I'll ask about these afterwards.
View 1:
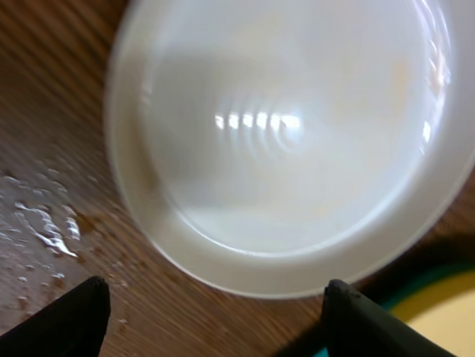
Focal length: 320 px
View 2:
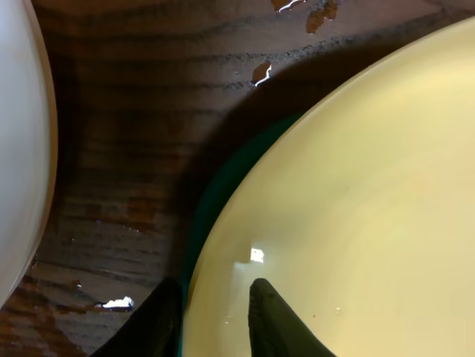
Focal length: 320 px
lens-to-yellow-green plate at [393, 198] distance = 4.2 inches
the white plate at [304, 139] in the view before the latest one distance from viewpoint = 6.9 inches
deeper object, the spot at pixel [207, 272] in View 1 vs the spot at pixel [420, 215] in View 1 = the spot at pixel [420, 215] in View 1
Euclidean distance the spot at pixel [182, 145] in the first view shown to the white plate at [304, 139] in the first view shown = 2.6 inches
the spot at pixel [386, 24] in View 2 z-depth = 4.5 inches
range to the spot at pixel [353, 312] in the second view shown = 4.5 inches
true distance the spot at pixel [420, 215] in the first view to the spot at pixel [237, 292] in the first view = 5.0 inches
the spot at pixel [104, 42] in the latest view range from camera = 4.0 inches
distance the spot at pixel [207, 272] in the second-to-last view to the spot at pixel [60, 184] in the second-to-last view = 3.5 inches
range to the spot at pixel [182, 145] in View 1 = 6.3 inches
